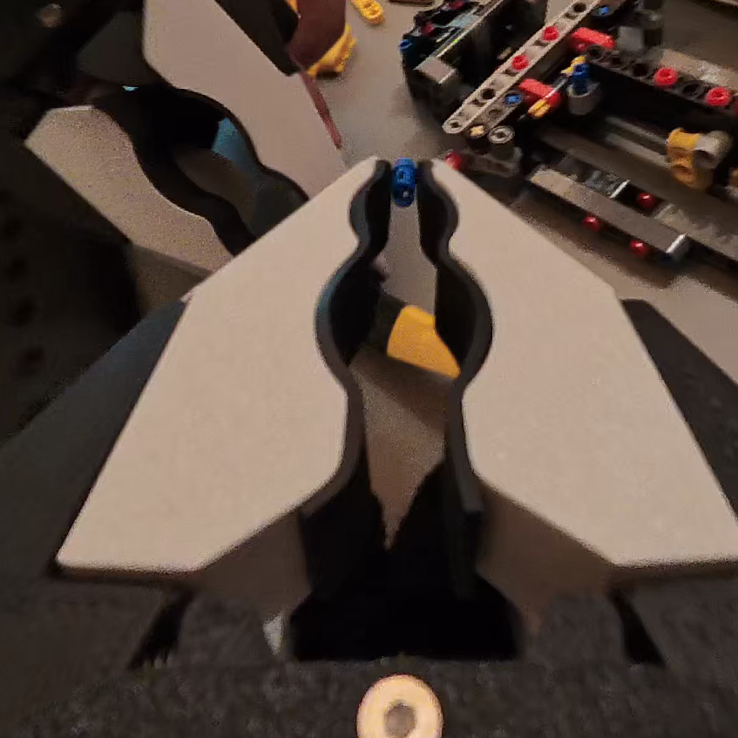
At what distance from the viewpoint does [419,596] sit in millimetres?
180

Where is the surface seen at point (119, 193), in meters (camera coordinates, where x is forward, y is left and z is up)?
(0.197, 0.070, 0.051)

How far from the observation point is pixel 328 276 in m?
0.099

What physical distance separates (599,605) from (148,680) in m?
0.036

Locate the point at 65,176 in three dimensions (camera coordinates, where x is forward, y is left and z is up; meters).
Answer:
(0.196, 0.085, 0.056)

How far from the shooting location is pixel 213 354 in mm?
89

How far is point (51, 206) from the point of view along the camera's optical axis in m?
0.201

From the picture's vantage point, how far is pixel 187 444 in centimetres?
8.0

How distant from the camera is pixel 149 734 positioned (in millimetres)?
56

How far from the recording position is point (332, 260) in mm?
102

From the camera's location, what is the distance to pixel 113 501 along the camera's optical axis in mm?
75

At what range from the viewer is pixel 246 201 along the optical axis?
250 mm

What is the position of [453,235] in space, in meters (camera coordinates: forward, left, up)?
(0.106, -0.013, 0.022)
